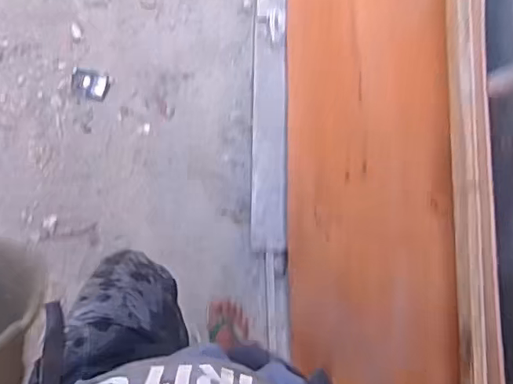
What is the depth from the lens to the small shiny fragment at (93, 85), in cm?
150.7
